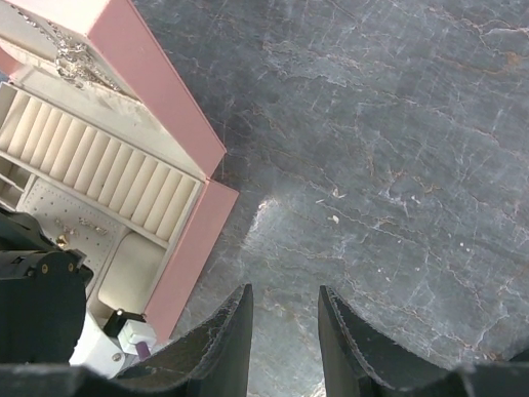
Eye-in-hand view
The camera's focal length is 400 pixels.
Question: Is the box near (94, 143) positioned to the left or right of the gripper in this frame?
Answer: My answer: left.

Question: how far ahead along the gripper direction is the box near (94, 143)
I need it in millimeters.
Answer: Around 221 millimeters to go.

